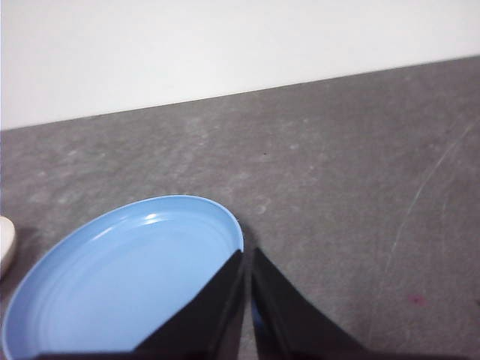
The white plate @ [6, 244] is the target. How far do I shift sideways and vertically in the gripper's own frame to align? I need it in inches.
left by 10.2 in / down by 5.0 in

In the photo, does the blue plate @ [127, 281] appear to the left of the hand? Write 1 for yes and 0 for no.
1

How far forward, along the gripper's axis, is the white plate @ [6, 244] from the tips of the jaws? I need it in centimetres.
21.2 cm

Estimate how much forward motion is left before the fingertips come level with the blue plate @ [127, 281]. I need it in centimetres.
14.7 cm

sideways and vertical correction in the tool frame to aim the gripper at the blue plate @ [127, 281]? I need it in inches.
left by 4.2 in / down by 4.9 in

